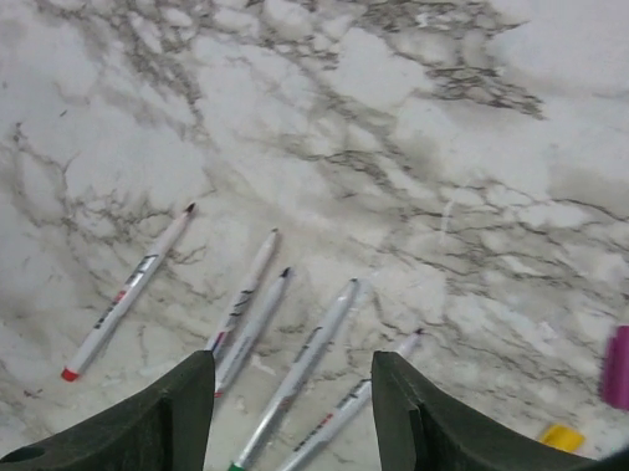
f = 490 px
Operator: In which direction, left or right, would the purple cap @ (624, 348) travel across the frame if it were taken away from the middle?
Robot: Right
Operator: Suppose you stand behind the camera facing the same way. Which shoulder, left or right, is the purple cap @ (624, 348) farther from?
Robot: Left
